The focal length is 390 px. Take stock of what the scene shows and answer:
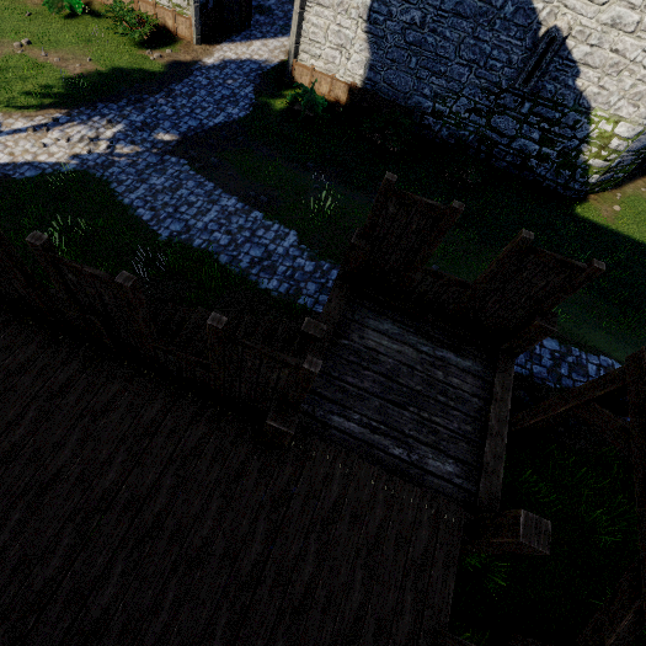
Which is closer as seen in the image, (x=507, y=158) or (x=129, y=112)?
(x=129, y=112)

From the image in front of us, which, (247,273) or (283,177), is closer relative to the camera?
(247,273)

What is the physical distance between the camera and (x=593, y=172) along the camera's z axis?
17263 millimetres

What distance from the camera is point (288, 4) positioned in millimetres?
21917

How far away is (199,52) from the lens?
18.2m

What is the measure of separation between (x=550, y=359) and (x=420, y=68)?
521 inches

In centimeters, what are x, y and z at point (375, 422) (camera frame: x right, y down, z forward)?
(76, 146, 586)

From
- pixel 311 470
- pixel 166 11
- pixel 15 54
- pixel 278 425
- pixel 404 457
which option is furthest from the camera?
pixel 166 11

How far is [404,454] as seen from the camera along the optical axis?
18.8 ft

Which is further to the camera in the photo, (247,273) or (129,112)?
(129,112)

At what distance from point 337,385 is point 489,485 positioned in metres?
2.49

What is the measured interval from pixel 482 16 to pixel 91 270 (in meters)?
17.1

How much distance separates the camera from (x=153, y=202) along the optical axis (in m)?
12.8

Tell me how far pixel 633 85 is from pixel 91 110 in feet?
67.0

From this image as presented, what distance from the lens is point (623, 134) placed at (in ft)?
51.5

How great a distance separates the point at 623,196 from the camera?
19.3 m

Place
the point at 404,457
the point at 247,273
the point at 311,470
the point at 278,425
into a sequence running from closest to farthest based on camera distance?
the point at 278,425
the point at 311,470
the point at 404,457
the point at 247,273

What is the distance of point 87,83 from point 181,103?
359cm

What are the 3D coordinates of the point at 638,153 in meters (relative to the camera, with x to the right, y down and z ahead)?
(13.47, -7.28, 17.00)

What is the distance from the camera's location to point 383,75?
55.5ft

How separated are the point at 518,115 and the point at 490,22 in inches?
149

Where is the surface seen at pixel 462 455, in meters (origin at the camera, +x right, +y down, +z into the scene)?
(2.01, 1.93, 5.89)

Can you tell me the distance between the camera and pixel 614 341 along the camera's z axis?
41.7 ft
